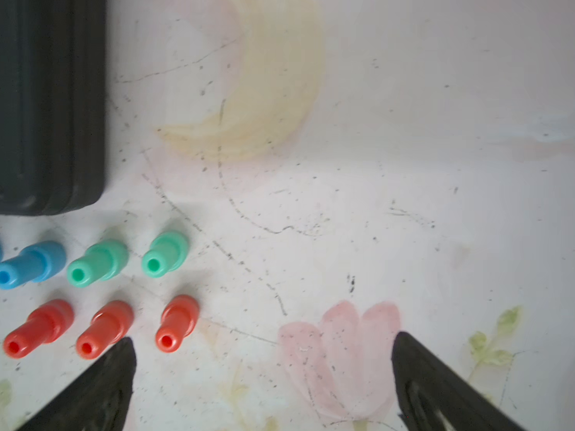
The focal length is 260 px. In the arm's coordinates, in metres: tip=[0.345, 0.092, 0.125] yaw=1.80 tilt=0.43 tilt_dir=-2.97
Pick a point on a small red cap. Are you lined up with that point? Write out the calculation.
Small red cap: pixel (180, 316)
Where the gripper would land: (258, 265)
Error right in the image ≈ -0.056 m
Error up in the image ≈ -0.029 m
Image right, in the arm's axes = (cos(yaw), sin(yaw)) = (cos(1.80), sin(1.80)) = (-0.227, 0.974)
Image up, in the arm's axes = (-sin(yaw), cos(yaw)) = (-0.974, -0.227)
Move = error right * image right + error up * image up = -0.056 * (-0.227, 0.974) + (-0.029) * (-0.974, -0.227) = (0.041, -0.048) m
New position = tip + move = (0.345, 0.092) + (0.041, -0.048) = (0.386, 0.044) m
Distance to move = sqrt(0.041^2 + (-0.048)^2) = 0.063 m
Lined up (within 0.02 m)? 0.063 >= 0.02, so no
